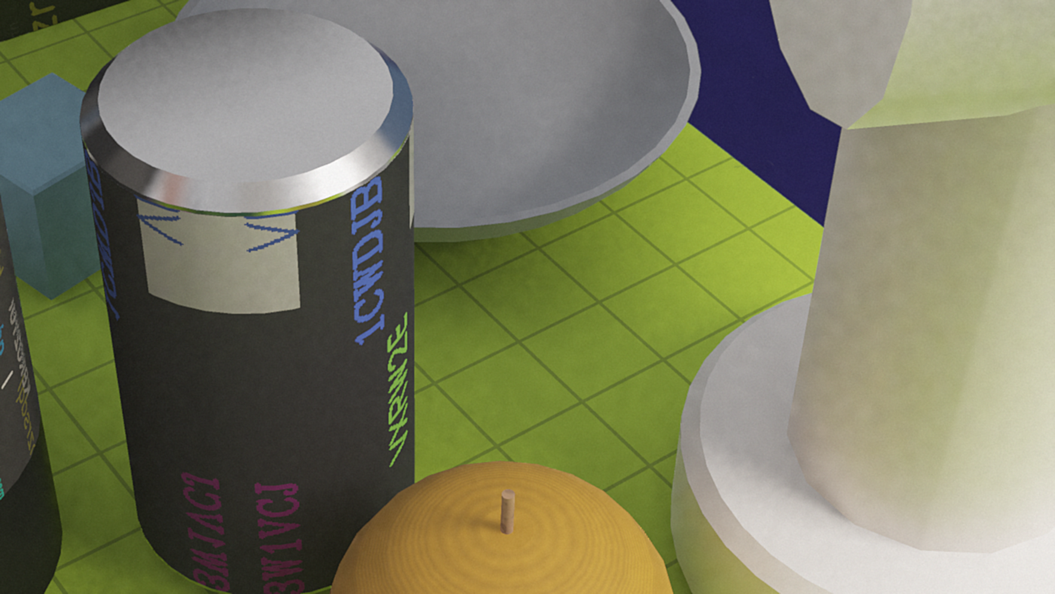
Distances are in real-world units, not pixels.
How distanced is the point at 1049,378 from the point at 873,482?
0.047 m

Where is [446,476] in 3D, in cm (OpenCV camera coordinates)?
(-1.6, 3.6, 39.5)

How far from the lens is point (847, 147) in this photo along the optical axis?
1.257 feet

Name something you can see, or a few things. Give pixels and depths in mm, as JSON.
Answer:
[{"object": "can", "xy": [257, 289], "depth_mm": 378}]

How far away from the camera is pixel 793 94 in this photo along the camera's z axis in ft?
6.250

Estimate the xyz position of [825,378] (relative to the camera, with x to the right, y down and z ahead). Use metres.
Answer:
(0.063, 0.017, 0.412)

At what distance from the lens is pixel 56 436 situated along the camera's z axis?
48.2 centimetres

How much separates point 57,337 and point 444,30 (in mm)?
166

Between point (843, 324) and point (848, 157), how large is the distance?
0.119 ft

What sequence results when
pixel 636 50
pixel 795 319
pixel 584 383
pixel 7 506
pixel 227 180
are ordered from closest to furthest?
pixel 227 180 < pixel 7 506 < pixel 795 319 < pixel 584 383 < pixel 636 50

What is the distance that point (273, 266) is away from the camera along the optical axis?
37.5 centimetres

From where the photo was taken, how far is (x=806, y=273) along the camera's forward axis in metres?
0.538

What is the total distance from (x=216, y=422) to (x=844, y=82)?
15.0 cm

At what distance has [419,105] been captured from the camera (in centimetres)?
58.1

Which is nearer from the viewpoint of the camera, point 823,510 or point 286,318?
point 286,318

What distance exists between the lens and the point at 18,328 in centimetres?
40.6

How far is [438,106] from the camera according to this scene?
1.907ft

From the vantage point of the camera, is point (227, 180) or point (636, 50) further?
point (636, 50)
